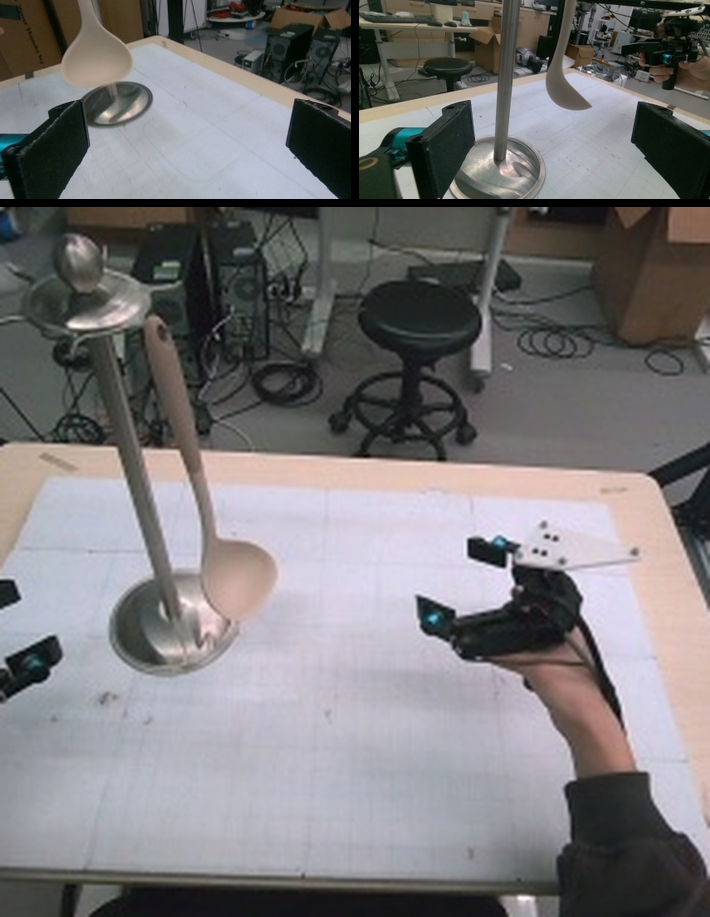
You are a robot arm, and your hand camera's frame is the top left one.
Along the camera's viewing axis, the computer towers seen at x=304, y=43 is 166.3 cm out.
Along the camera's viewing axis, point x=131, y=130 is 33.4 cm out.
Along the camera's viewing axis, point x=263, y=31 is 280.5 cm out.
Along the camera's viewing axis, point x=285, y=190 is 24.5 cm out.
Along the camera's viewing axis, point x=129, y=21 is 191.7 cm out.
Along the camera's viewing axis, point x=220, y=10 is 296.9 cm out.
